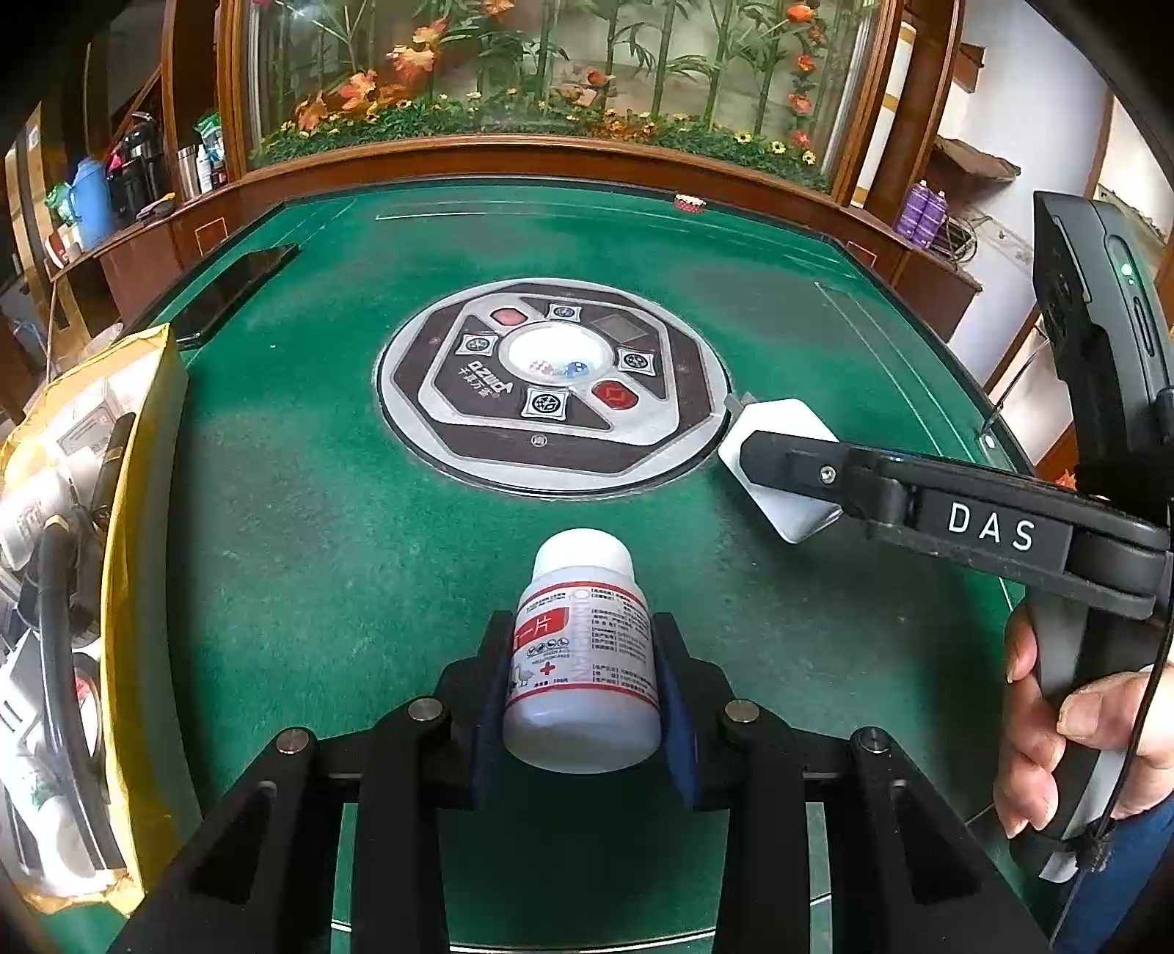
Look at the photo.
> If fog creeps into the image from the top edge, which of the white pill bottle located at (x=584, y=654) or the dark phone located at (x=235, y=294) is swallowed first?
the dark phone
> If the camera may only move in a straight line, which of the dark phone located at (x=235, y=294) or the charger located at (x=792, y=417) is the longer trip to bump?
the dark phone
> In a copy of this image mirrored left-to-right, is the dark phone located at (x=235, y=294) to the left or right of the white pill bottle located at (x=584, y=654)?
right
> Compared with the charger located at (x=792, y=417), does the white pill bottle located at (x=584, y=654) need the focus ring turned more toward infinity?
no
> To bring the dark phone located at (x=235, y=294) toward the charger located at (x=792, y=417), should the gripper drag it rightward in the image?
yes
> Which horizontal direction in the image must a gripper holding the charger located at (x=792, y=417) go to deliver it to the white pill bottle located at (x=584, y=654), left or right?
left
